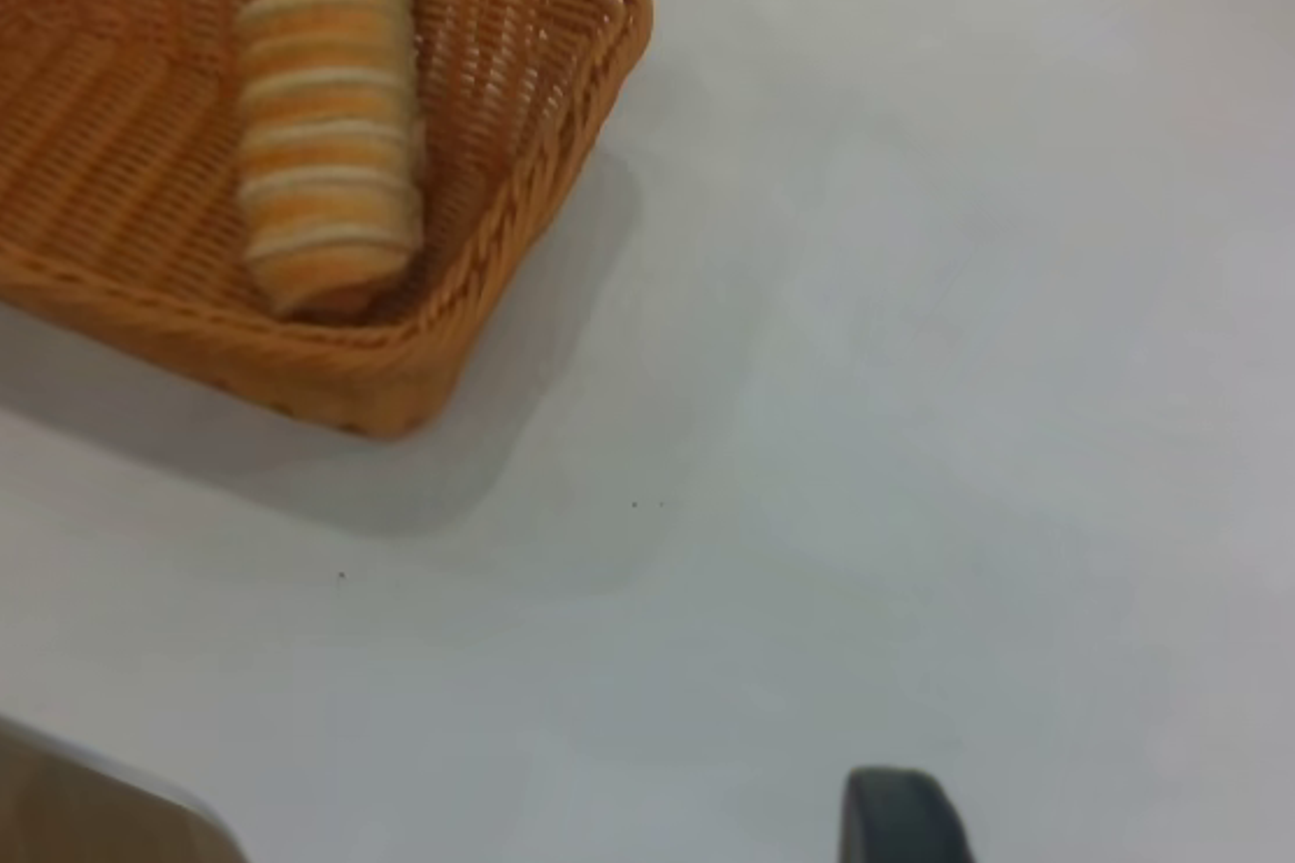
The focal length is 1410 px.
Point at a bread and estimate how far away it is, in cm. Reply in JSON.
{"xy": [328, 124], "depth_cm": 47.3}
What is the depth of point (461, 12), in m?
0.52
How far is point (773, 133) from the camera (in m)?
0.58
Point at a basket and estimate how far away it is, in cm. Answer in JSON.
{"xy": [477, 298], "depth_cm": 40.5}
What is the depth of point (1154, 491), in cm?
50.1
